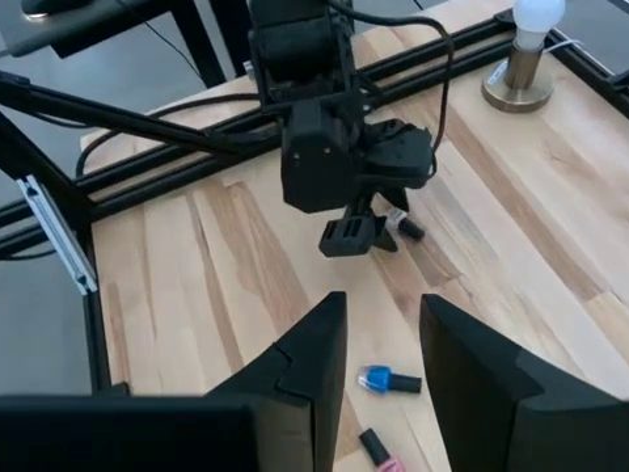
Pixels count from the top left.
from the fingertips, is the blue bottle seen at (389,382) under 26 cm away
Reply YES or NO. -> NO
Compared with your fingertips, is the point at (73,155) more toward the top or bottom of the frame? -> top
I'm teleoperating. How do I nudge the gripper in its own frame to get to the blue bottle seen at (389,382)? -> 3.4 cm right / 22.3 cm down / 24.7 cm forward
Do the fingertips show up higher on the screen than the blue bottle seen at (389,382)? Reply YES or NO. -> YES
